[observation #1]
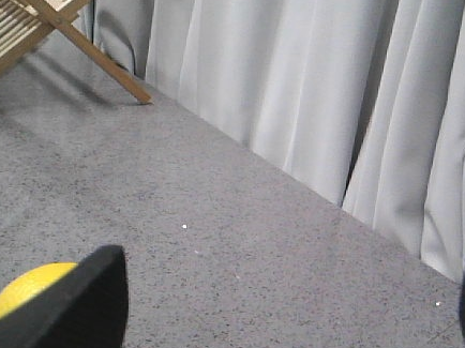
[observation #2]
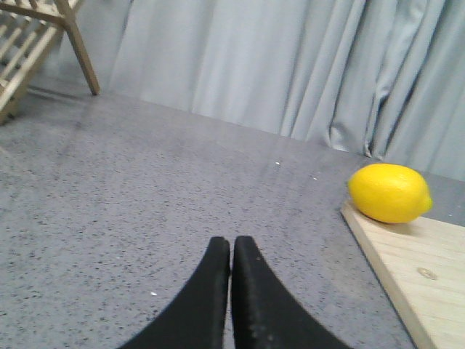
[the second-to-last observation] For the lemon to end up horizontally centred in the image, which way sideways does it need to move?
Right.
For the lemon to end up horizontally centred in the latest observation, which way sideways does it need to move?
Left.
